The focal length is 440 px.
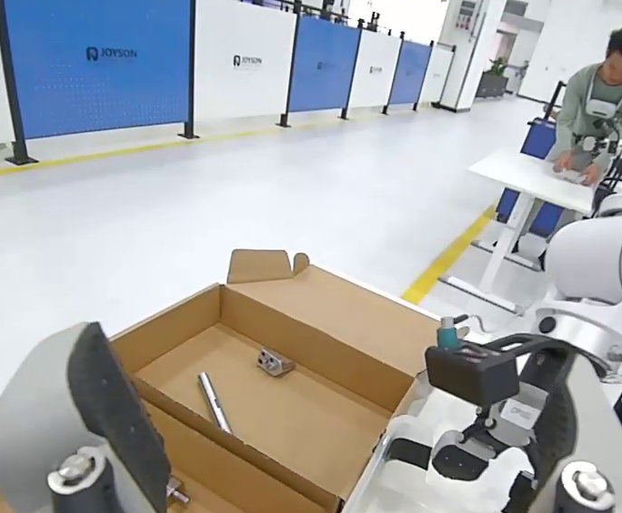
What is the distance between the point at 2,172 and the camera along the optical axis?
2.647 meters

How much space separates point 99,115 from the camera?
3.213m

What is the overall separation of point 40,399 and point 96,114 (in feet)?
11.613

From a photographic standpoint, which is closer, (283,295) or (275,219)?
(283,295)

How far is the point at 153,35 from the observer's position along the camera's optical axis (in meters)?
3.288

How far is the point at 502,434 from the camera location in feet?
1.092

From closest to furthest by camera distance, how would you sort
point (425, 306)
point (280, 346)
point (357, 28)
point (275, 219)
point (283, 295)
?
point (280, 346)
point (283, 295)
point (425, 306)
point (275, 219)
point (357, 28)

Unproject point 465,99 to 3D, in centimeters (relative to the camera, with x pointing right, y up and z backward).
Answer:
(198.7, 200.9, -586.5)

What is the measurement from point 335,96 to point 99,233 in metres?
3.340

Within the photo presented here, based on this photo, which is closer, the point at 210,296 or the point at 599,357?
the point at 599,357

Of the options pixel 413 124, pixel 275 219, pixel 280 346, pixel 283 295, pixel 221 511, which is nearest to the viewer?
pixel 221 511

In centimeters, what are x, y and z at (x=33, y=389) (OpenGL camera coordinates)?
(-5.6, -2.6, -8.7)

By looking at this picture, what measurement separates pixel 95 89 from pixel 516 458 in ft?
11.058

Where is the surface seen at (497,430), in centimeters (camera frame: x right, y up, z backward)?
(15.7, -14.4, -33.7)

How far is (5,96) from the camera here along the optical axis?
269.7 centimetres

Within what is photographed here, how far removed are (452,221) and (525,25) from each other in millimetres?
5017

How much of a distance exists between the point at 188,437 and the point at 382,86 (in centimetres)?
545.9

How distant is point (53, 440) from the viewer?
81 mm

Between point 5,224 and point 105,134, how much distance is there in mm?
1511

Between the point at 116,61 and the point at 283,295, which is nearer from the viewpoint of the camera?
the point at 283,295

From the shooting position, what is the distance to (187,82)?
3632mm

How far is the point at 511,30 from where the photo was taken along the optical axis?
6.566m

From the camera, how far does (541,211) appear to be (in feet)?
9.628
